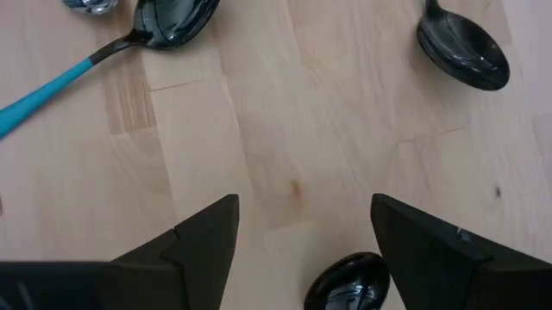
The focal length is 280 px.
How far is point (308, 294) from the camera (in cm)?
15.2
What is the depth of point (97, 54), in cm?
15.4
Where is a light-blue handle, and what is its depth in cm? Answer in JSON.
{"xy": [15, 112], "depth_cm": 15.6}
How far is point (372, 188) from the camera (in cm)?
16.8
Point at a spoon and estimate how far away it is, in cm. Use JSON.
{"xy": [461, 47], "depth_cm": 15.3}
